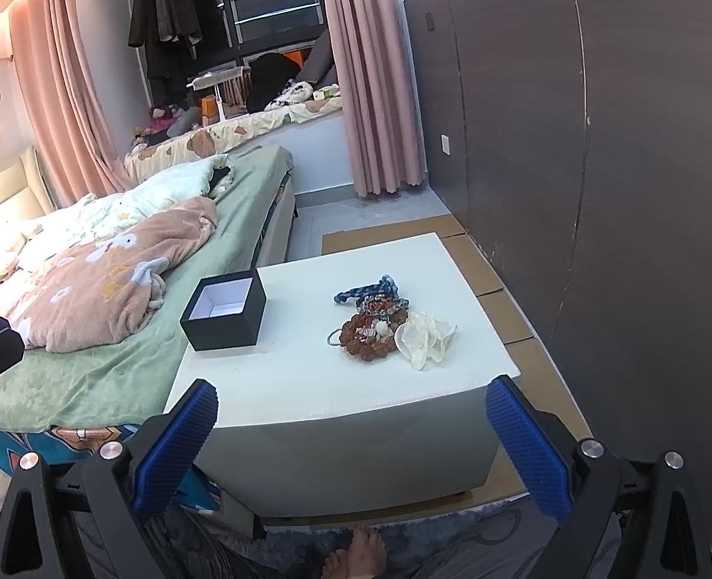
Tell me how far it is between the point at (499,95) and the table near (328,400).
1.003 metres
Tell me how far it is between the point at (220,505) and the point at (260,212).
0.949 metres
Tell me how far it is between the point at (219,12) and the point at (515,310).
3.155 metres
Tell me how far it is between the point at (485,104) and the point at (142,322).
1.191 metres
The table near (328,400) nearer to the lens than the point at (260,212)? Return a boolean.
true
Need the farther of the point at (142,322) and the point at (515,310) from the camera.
the point at (515,310)
